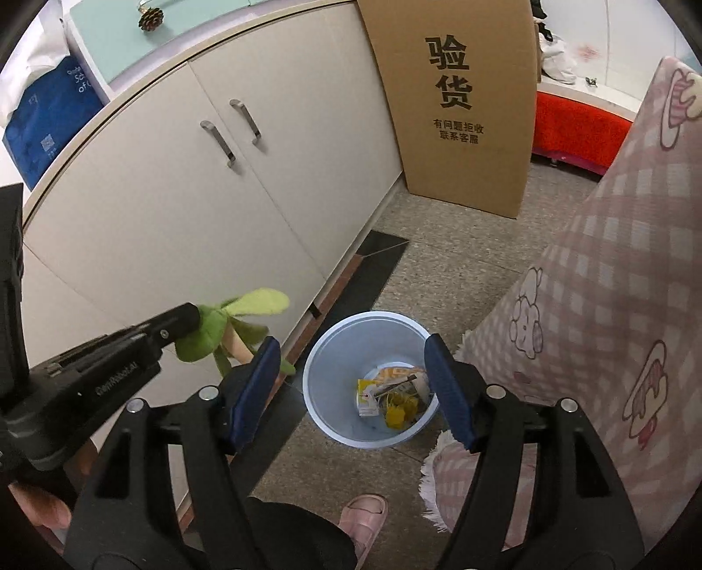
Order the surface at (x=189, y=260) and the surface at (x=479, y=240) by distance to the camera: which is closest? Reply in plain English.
The nearer one is the surface at (x=189, y=260).
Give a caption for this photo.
A gripper hovers near a pale blue bin on the floor, between white cupboards and a pink checked cloth.
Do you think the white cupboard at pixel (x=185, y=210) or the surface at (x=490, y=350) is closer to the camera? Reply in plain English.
I'd say the surface at (x=490, y=350).
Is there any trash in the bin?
Yes, there is some trash in the bin.
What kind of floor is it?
A speckled grey-brown floor
